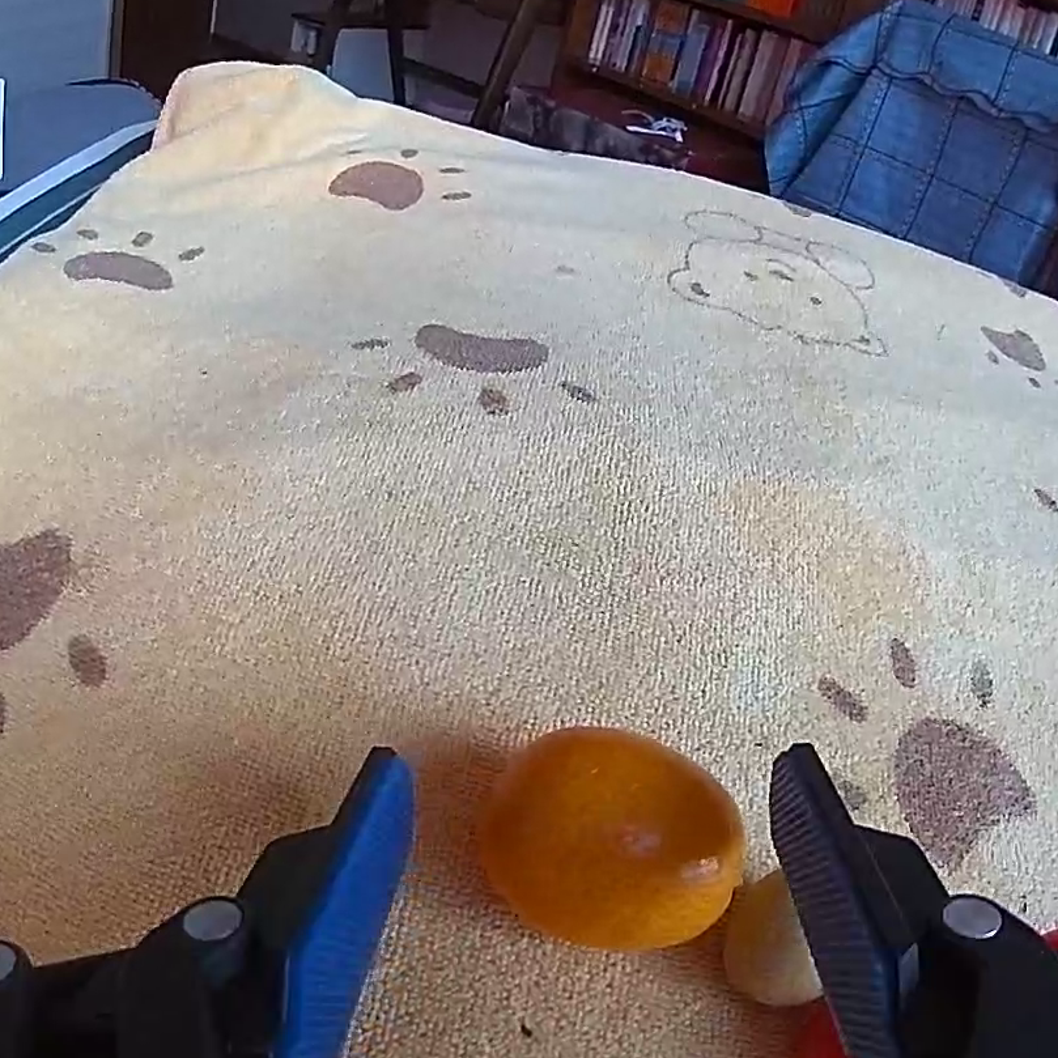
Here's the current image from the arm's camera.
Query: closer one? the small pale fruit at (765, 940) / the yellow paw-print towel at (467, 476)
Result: The small pale fruit
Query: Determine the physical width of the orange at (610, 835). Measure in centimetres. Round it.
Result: 4 cm
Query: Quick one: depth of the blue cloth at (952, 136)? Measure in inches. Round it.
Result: 42 in
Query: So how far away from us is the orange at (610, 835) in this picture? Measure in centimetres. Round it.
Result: 12 cm
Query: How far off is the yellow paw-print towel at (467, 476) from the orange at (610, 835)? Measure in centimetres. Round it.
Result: 11 cm
